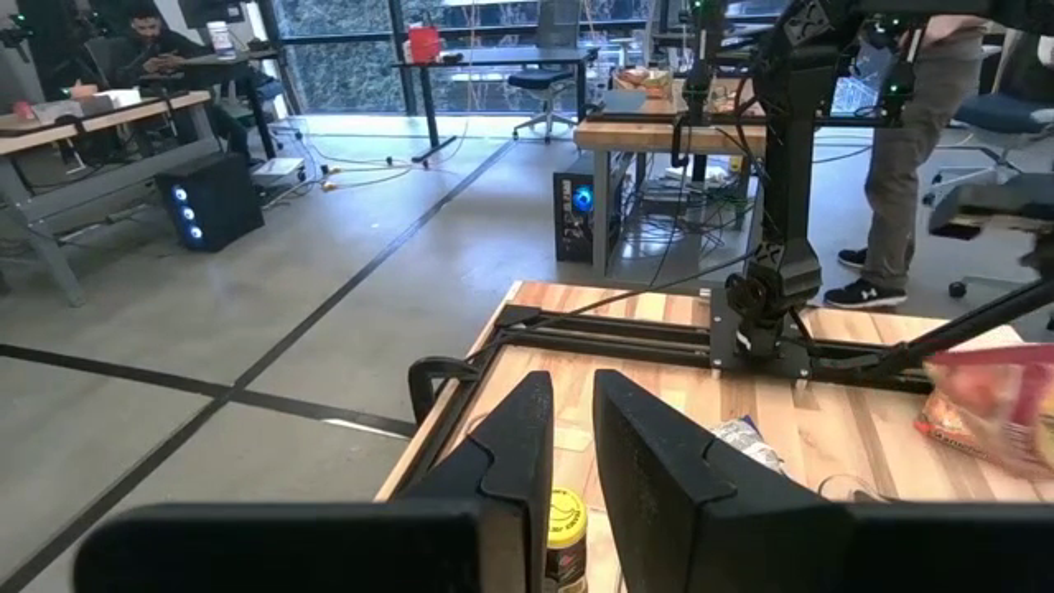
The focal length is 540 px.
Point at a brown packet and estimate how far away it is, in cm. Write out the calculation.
Position in the image: (985, 414)
Edges: (984, 350), (984, 457)
Apparent span = 457 - 350 = 107 px
True span ~ 11.9 cm
Depth = focal length * true span / apparent span = 540 * 11.9 / 107 = 60.1 cm
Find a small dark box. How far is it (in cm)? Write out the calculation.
Position in the image: (206, 190)
Edges: (196, 162), (227, 245)
Apparent span = sqrt((227 - 196)**2 + (245 - 162)**2) = 89 px
True span ~ 52.7 cm
Depth = focal length * true span / apparent span = 540 * 52.7 / 89 = 319.8 cm
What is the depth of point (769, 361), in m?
0.71
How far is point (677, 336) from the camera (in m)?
0.78
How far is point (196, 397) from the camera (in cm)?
210.3
